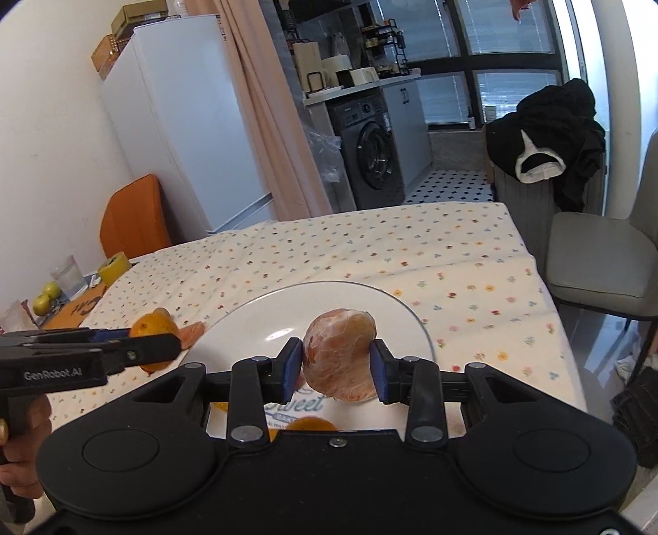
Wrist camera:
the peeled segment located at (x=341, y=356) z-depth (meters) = 0.129
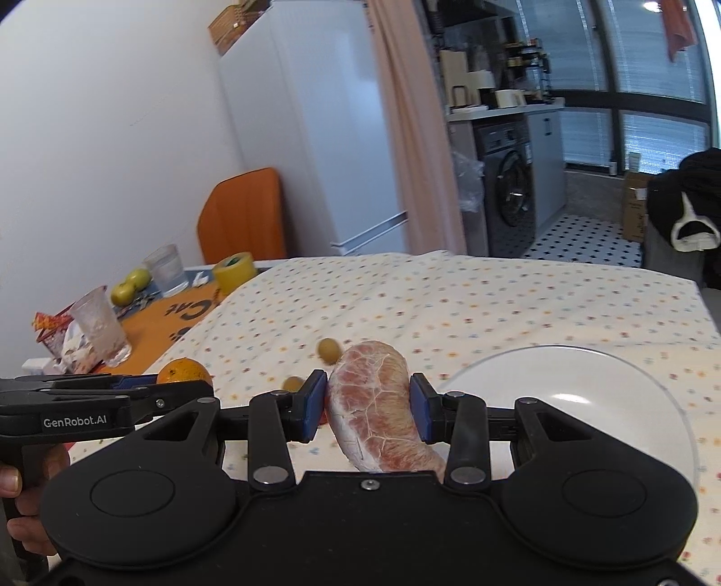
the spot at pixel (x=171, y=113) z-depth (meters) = 1.023
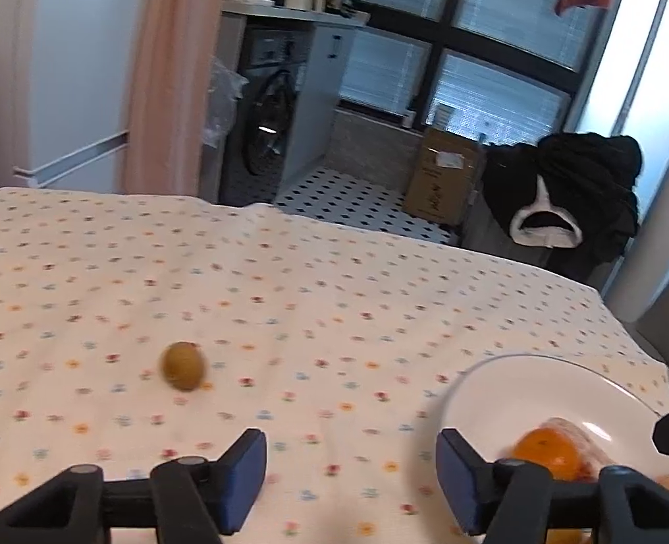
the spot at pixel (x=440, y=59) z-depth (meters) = 2.512
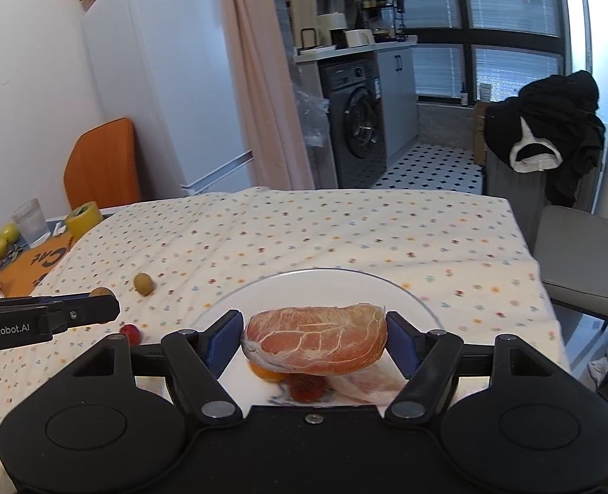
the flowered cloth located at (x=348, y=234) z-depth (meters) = 0.386
